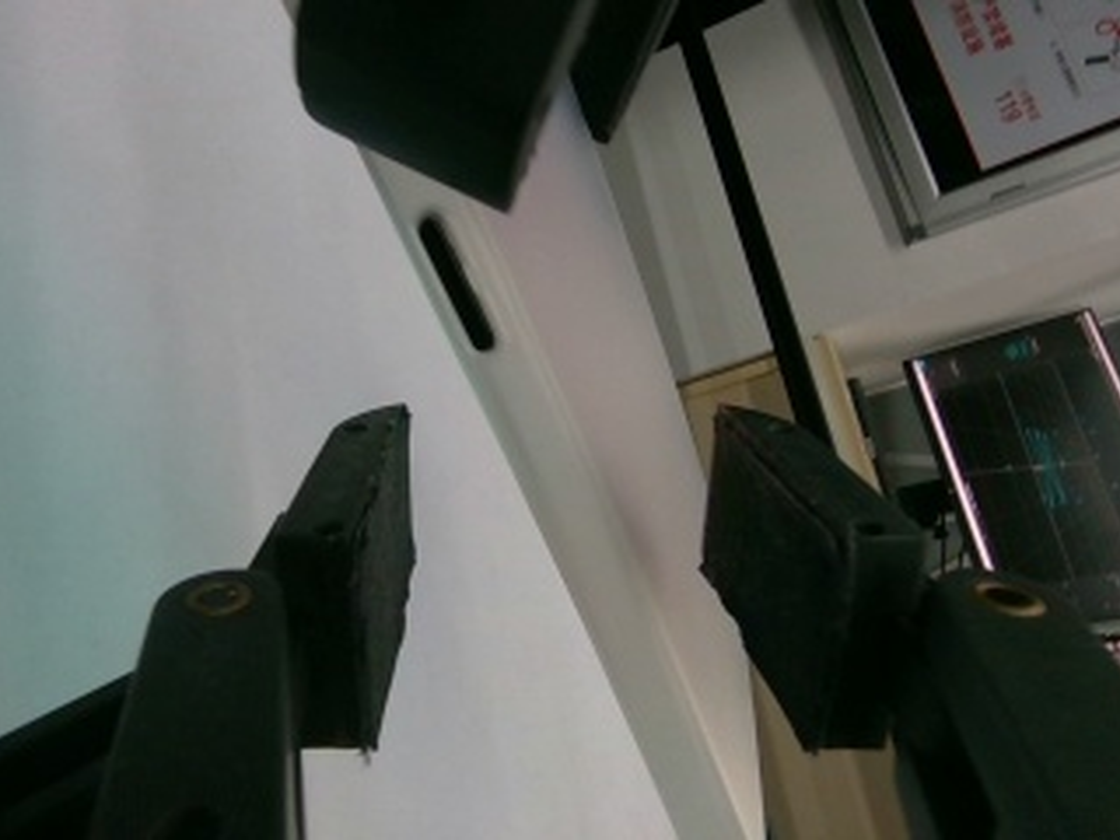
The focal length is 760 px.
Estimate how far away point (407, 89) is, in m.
0.065
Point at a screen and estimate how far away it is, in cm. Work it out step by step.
Pixel: (1048, 456)
Edge pixels: (990, 337), (1116, 618)
Size in pixels = √((1116 - 990)² + (618 - 337)²) = 308 px
Real size ≈ 58.5 cm
Depth = focal length · real size / size in pixels = 760 · 58.5 / 308 = 144.4 cm
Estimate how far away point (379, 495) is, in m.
0.082
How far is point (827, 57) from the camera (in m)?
1.401
